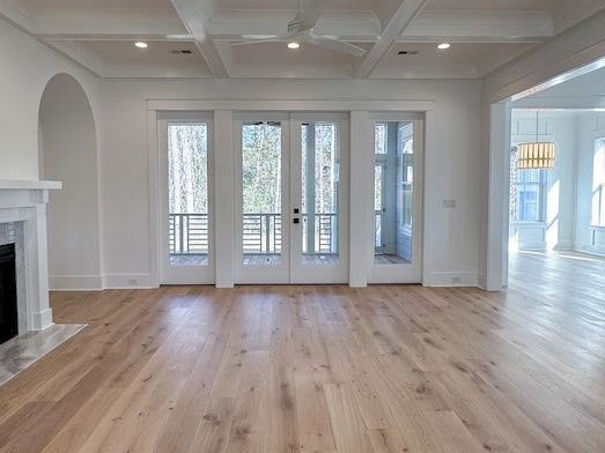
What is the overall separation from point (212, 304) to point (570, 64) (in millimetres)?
4421

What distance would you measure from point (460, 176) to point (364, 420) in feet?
13.7

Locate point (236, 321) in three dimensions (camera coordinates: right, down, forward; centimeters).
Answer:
(-67, 96, 415)

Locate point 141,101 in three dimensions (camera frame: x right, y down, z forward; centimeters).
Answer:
(-214, -167, 535)

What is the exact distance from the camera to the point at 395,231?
592cm

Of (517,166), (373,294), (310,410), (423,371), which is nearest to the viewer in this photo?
(310,410)

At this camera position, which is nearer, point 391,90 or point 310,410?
point 310,410

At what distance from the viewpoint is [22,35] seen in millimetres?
3666

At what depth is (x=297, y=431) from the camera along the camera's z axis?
2279mm

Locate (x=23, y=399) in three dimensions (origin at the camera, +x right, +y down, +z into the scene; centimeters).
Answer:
(-177, 110, 258)

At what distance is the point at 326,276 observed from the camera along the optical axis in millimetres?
5839

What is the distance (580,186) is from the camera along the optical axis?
912 cm

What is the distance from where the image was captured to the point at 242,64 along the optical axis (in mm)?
5238

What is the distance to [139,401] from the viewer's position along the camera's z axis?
2.57m

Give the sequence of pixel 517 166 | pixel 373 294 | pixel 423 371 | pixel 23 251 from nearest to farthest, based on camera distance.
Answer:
pixel 423 371, pixel 23 251, pixel 373 294, pixel 517 166

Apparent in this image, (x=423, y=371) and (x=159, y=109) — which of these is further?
(x=159, y=109)

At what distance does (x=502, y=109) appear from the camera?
17.6 ft

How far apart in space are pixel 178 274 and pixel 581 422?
469 cm

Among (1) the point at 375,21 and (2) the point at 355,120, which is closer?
(1) the point at 375,21

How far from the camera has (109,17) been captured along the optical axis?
12.5ft

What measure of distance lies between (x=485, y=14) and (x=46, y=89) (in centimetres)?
495

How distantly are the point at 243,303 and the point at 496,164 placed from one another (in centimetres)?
367

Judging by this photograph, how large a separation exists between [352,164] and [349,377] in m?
3.29
